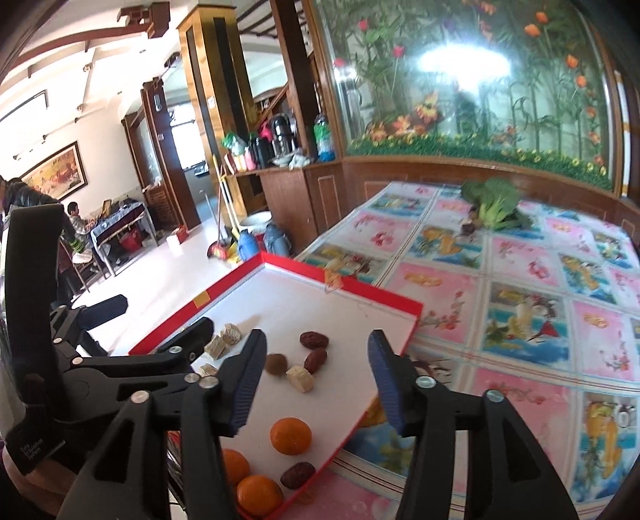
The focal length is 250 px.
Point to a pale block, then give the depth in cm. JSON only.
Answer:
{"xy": [300, 378], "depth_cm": 19.3}

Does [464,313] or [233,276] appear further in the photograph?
[233,276]

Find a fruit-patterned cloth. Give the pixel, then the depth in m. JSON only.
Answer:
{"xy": [520, 303], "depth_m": 0.229}

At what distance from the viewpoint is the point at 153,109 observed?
2229mm

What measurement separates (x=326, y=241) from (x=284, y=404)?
0.957 ft

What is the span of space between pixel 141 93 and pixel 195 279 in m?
2.999

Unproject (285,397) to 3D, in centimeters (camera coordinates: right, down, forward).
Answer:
(-2.8, 11.3, 19.9)

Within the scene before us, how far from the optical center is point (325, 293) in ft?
1.023

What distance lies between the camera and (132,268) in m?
2.504

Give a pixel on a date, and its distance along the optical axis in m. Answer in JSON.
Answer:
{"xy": [315, 360], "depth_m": 0.219}

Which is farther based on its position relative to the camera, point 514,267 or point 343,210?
point 343,210

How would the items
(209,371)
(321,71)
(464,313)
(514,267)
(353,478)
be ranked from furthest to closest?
(321,71) → (514,267) → (464,313) → (209,371) → (353,478)

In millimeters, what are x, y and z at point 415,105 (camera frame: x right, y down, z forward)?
(512, -864, 1003)

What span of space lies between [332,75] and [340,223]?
1234 millimetres

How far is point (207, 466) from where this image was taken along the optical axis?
0.135 ft

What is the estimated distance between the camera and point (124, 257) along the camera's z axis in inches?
109.98

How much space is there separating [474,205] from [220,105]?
1.961 m

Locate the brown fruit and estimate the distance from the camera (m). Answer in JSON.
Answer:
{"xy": [276, 364], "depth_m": 0.220}

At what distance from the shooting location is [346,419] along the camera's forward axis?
6.88 inches

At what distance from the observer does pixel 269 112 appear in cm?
166.2

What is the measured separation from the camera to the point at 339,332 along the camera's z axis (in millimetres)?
256
